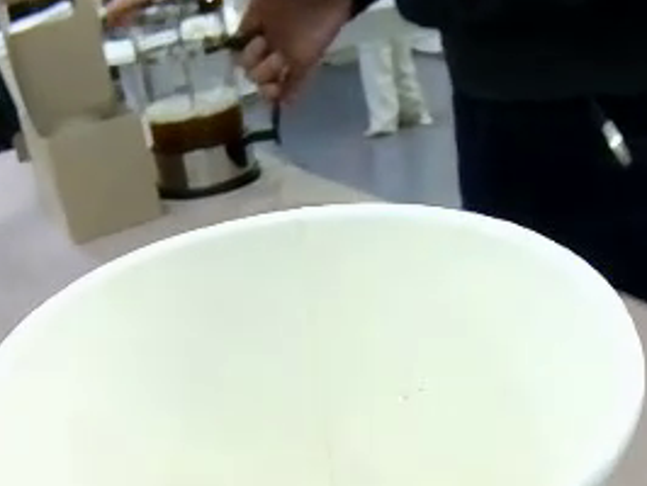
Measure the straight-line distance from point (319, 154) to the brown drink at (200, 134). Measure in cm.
345.4 centimeters

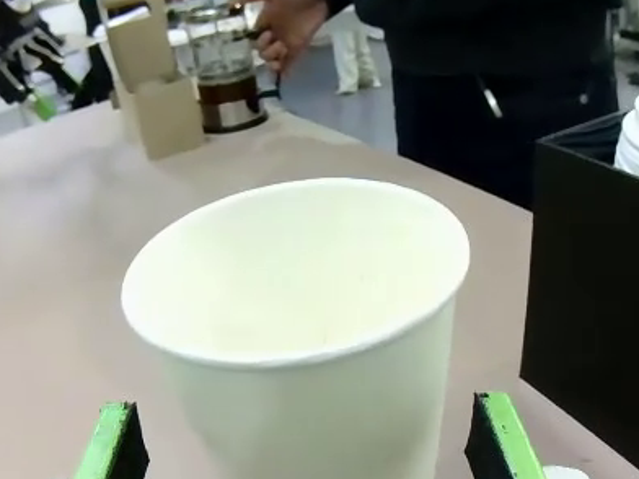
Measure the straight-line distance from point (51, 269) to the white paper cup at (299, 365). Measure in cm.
46.4 centimeters

